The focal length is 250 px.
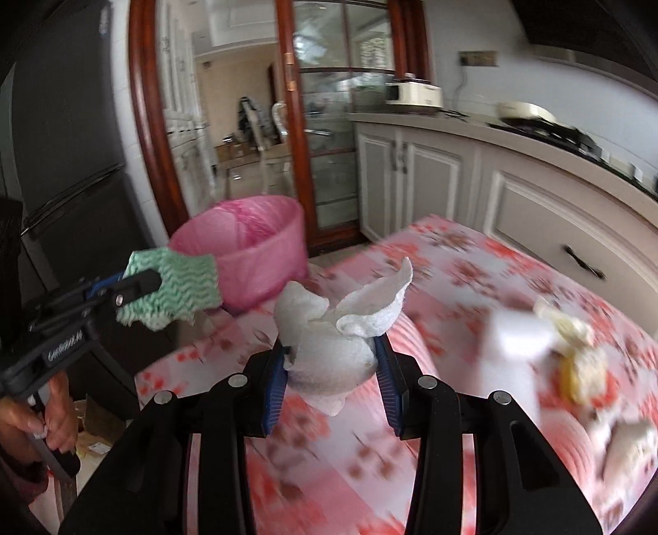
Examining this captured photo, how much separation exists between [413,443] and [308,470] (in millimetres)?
92

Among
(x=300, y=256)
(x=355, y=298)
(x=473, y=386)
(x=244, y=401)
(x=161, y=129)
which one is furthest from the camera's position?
(x=161, y=129)

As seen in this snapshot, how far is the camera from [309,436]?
191 mm

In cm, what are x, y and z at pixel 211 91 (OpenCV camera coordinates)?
(-251.9, -377.0, 386.1)

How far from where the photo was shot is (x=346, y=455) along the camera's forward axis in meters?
0.173

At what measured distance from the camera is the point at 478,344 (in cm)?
24.6

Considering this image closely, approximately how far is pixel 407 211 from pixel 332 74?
2.911 feet

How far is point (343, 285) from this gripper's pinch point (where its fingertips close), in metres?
0.226

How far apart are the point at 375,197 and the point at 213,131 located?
4.988 metres

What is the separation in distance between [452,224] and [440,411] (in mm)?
487

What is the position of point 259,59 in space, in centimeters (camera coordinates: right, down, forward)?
(-152.9, -451.9, 380.4)

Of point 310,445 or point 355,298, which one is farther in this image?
point 310,445

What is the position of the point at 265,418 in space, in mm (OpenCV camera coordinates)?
(-20, 45, 67)

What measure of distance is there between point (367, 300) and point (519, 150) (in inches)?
22.83

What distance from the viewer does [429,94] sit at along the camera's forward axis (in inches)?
36.89

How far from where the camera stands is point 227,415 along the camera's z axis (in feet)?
0.198

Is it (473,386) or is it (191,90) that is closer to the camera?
(473,386)

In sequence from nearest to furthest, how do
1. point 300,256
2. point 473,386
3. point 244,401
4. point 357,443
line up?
point 244,401, point 473,386, point 357,443, point 300,256

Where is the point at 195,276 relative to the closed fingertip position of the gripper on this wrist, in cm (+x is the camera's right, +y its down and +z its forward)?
(-10.0, -3.3, 3.6)

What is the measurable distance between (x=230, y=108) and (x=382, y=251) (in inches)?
222.97

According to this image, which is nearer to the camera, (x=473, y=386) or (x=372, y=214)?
(x=473, y=386)

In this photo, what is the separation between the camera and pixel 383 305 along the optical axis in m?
0.109

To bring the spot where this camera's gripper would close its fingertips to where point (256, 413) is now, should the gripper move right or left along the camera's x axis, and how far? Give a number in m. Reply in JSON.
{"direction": "left", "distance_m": 0.024}

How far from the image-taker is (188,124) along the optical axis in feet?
5.892

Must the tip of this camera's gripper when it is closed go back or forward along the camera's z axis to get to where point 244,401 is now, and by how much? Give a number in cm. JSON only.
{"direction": "back", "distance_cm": 5.8}

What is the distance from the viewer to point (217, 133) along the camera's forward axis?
4.478 meters

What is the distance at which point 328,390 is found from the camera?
0.100 m
